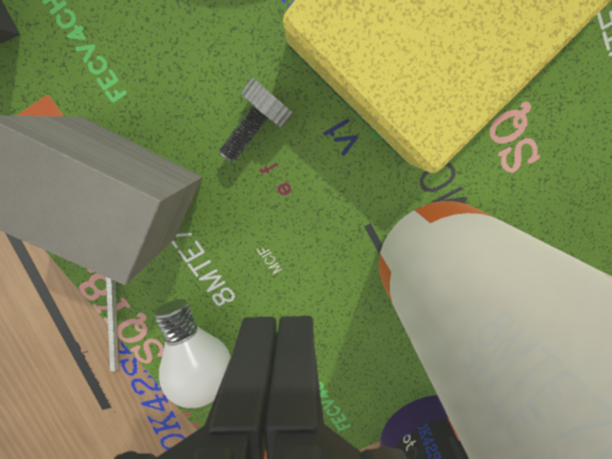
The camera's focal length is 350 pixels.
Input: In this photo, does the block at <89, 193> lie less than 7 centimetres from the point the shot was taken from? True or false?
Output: false
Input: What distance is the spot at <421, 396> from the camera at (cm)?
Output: 18.0 centimetres
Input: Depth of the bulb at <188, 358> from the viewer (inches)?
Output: 5.6 inches
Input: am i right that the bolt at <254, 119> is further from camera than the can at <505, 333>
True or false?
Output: true
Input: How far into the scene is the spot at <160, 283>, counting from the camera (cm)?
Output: 16.0 centimetres
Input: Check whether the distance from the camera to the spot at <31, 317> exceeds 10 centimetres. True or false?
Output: true
